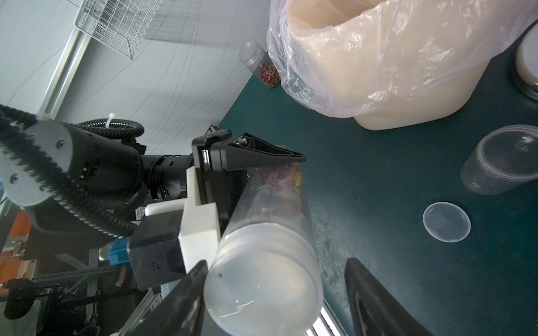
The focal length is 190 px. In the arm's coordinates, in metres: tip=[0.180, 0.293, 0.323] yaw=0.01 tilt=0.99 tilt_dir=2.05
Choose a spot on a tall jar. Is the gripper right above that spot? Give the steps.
Tall jar: at (270, 209)
Where the gripper would land: (277, 270)
Offset right in the image ≈ -0.001 m
Offset up in the image ≈ 0.028 m
Image right, in the arm's axes = (cos(yaw), sin(yaw)) = (cos(0.01), sin(0.01)) = (1.000, 0.010)
Image up, in the arm's axes = (-sin(yaw), cos(yaw)) = (-0.010, 1.000)
Move = offset right × image right + offset up × image up = -0.001 × (1.000, 0.010) + 0.028 × (-0.010, 1.000) = (-0.001, 0.028) m
New position = tip + move = (0.180, 0.293) + (-0.001, 0.028) = (0.179, 0.321) m
Length of the move = √((-0.001)² + 0.028²) = 0.028 m
Lined up (within 0.02 m)? 0.028 ≥ 0.02, so no
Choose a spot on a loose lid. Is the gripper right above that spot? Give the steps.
Loose lid: at (447, 221)
Where the gripper would land: (277, 270)
Offset right in the image ≈ 0.107 m
Offset up in the image ≈ 0.044 m
Image right, in the arm's axes = (cos(yaw), sin(yaw)) = (cos(0.01), sin(0.01)) = (1.000, 0.010)
Image up, in the arm's axes = (-sin(yaw), cos(yaw)) = (-0.010, 1.000)
Move = offset right × image right + offset up × image up = 0.107 × (1.000, 0.010) + 0.044 × (-0.010, 1.000) = (0.107, 0.045) m
New position = tip + move = (0.180, 0.293) + (0.107, 0.045) = (0.287, 0.338) m
Length of the move = √(0.107² + 0.045²) = 0.116 m
Lined up (within 0.02 m)? 0.116 ≥ 0.02, so no
